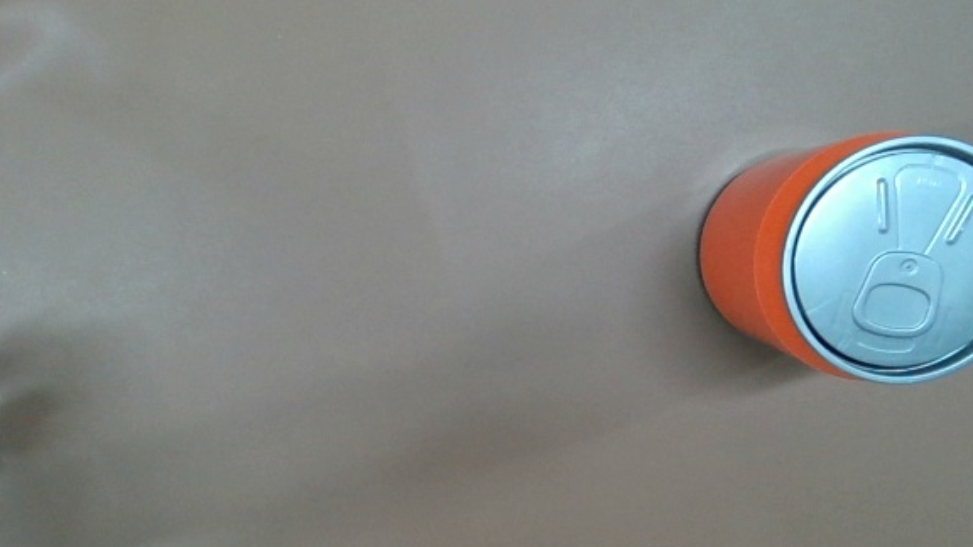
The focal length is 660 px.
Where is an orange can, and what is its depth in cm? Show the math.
Pixel: (870, 254)
Endpoints: (867, 135), (867, 379)
Size in pixels = 379 - 135 = 244 px
Physical size ≈ 16.3 cm
Distance from the camera = focal length × physical size / size in pixels = 660 × 16.3 / 244 = 44.1 cm
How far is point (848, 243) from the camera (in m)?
0.431
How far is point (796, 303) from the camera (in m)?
0.442
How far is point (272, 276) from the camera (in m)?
0.673
